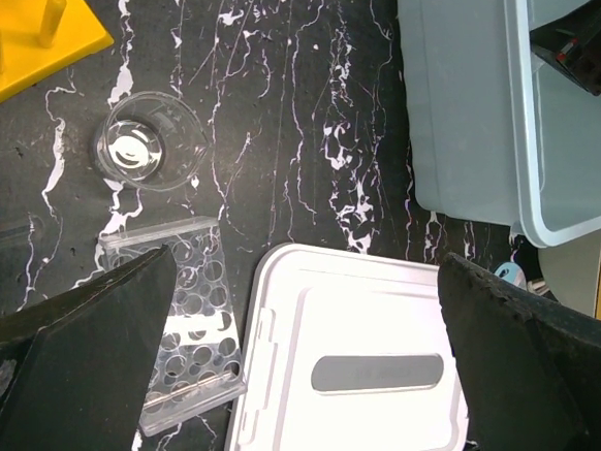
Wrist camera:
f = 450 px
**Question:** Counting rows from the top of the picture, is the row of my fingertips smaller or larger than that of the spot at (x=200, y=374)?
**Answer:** smaller

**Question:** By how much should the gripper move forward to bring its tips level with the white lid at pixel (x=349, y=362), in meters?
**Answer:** 0.07 m

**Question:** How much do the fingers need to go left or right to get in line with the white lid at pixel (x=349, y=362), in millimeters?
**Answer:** right: 38 mm

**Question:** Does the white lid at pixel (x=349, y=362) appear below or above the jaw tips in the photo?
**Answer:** below

